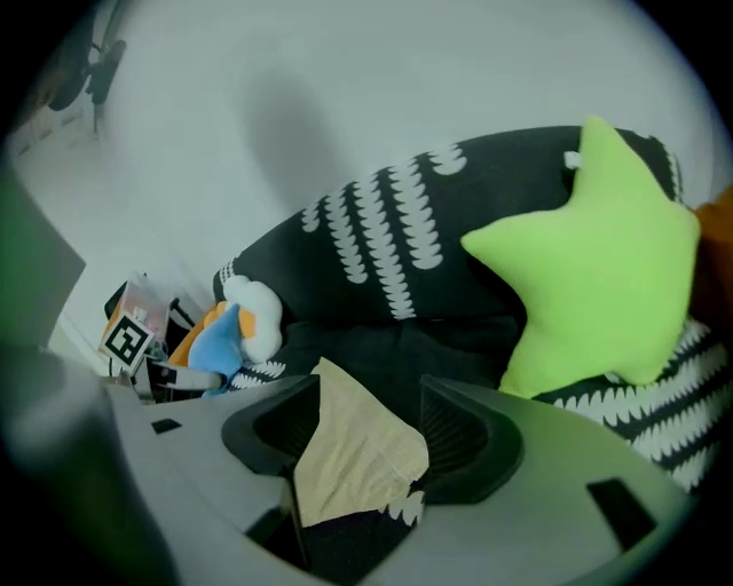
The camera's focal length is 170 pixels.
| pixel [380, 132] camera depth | 22.4cm |
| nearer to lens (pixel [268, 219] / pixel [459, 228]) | pixel [459, 228] |
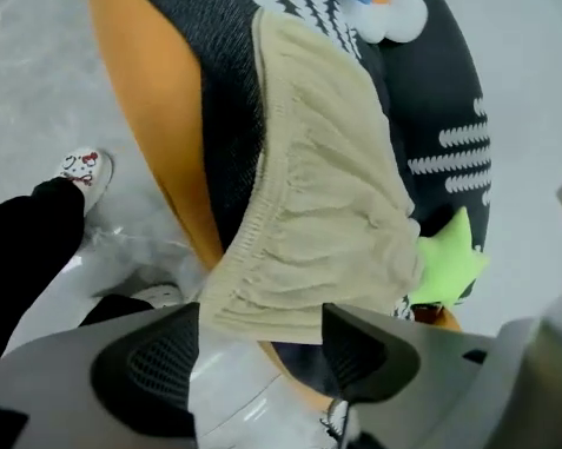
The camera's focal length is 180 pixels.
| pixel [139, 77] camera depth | 9.2cm |
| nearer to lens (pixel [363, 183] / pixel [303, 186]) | pixel [303, 186] |
